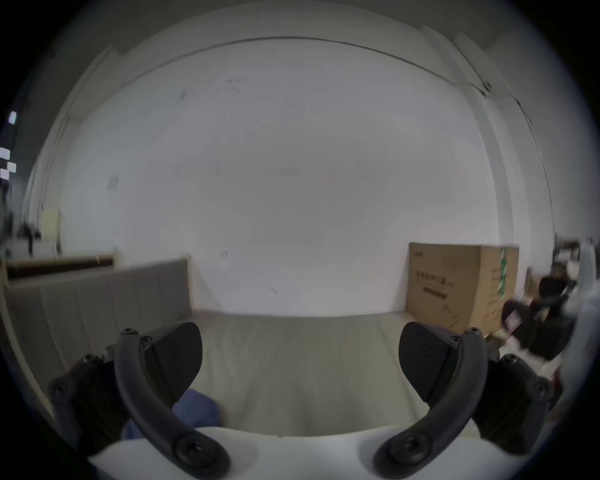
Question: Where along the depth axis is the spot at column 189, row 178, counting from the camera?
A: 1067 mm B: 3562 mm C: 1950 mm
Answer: A

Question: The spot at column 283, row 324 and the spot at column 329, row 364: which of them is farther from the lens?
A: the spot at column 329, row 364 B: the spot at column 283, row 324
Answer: B

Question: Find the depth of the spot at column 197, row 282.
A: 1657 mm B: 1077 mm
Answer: B

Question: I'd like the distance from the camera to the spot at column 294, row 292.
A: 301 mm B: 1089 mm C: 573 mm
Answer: B

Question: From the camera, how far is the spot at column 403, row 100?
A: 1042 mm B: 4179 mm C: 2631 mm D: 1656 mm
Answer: A

